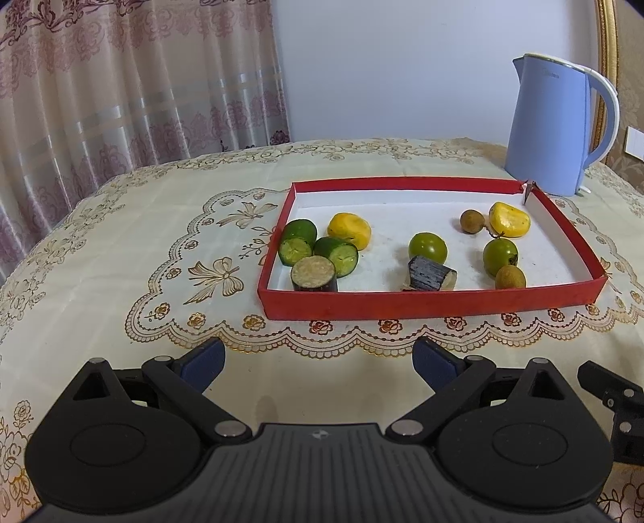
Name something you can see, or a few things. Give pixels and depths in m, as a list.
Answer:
- yellow fruit (349, 230): 0.278 m
- blue electric kettle (551, 129): 0.328 m
- green round fruit (427, 248): 0.238 m
- red tray (426, 303): 0.205 m

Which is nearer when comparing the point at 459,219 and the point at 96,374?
the point at 96,374

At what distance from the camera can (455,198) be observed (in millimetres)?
342

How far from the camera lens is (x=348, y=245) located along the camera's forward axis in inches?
9.81

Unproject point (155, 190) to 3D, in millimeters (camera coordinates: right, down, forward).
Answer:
(-304, -144, 489)

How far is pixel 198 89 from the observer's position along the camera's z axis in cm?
84.5

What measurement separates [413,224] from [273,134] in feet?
3.820

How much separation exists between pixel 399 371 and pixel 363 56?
1187 mm

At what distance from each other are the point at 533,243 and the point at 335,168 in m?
0.318

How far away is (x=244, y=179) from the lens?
46.8 cm

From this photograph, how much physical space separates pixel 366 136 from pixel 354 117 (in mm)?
94

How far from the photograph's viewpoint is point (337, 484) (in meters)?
0.044

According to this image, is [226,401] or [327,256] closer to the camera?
[226,401]

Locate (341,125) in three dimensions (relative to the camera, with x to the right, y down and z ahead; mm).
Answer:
(95, -605, 1182)

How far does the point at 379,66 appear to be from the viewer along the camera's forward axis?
966 mm

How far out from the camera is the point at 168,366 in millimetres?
91

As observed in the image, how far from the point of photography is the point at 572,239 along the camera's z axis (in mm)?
238

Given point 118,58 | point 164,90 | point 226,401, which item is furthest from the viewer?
point 164,90
